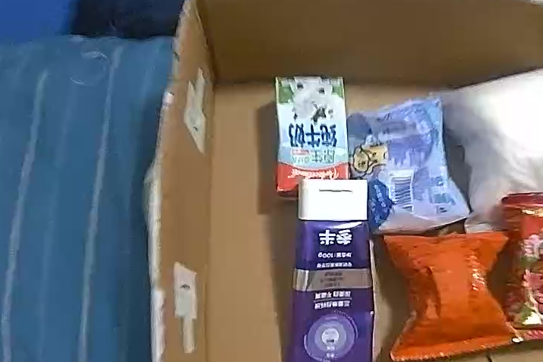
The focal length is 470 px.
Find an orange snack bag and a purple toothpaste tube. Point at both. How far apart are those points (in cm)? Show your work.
Orange snack bag: pixel (456, 311), depth ≈ 29.3 cm
Purple toothpaste tube: pixel (329, 356), depth ≈ 30.0 cm
Gap in the image plane ≈ 8.7 cm
Depth gap = 30.0 - 29.3 = 0.7 cm
Straight-line distance = √(gap in the image plane² + depth gap²) = √(8.7² + 0.7²) = 8.7 cm
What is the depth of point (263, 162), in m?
0.347
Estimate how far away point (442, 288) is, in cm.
29.5
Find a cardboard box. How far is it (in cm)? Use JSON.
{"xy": [219, 218], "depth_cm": 33.4}
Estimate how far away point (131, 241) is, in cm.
32.2
